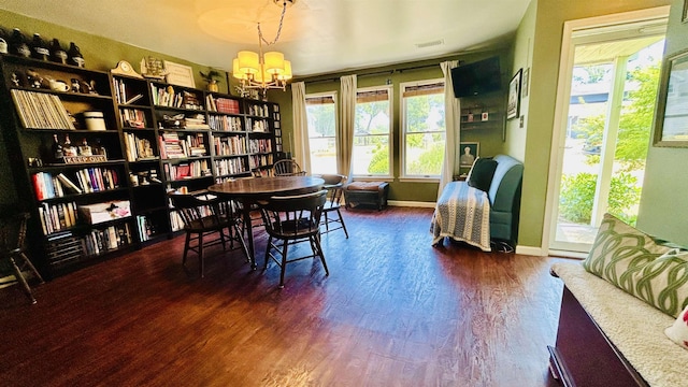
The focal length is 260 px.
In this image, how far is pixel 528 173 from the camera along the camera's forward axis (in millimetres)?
2670

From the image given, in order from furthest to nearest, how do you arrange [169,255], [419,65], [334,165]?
1. [334,165]
2. [419,65]
3. [169,255]

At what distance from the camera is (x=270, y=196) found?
2438 millimetres

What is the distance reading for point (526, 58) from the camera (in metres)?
2.80

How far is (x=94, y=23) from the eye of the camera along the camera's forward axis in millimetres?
2752

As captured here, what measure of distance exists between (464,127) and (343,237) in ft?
8.93

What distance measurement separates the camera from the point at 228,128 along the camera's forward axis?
437 cm

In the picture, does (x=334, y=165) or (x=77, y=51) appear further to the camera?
(x=334, y=165)

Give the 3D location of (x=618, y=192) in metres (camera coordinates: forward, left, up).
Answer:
(3.21, -3.34, 0.01)

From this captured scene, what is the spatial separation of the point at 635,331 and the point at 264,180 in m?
3.16

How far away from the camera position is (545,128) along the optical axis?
8.37ft

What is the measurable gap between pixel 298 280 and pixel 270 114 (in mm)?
3877

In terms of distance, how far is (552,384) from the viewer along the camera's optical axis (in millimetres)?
1287

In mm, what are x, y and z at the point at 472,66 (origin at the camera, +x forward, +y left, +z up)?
(3730, -1817, 1802)

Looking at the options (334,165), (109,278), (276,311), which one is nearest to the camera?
(276,311)

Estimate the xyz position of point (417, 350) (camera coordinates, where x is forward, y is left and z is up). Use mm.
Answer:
(1521, -425, -908)

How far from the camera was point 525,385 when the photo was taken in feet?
4.24

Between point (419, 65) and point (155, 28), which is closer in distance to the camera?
point (155, 28)

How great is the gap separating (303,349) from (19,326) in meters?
2.07

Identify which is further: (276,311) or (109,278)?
(109,278)

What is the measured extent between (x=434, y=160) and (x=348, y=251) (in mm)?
2618

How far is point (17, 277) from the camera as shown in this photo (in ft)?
6.90

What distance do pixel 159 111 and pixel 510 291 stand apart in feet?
15.0
